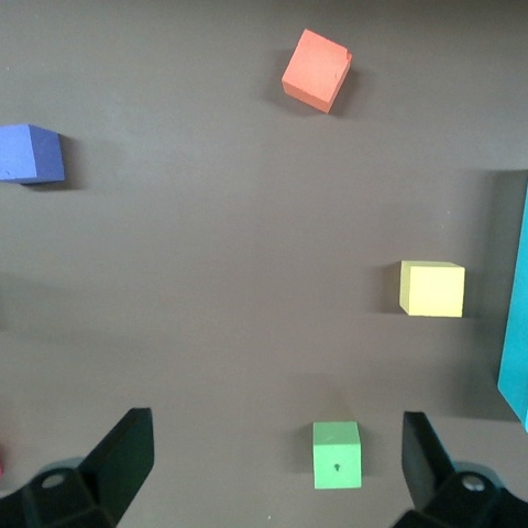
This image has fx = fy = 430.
What left-right and up-down translation of the end effector aligns it with the block at pixel column 320, row 63, leaving depth alone (centimetres)?
=> 2.6 cm to the right, 24.7 cm up
How far is the yellow cube from where the fingertips are (centimetres)?
=> about 36.7 cm
Estimate how far from the lens the block at pixel column 320, row 63 is. Report lengths in centimetres.
=> about 47.1 cm
